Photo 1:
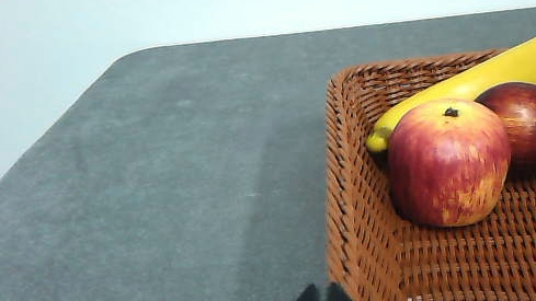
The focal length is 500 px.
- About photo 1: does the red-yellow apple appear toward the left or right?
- right
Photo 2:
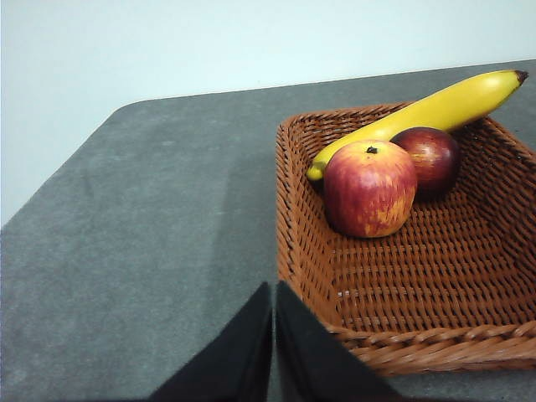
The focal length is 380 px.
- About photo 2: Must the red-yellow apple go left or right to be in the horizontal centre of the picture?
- left
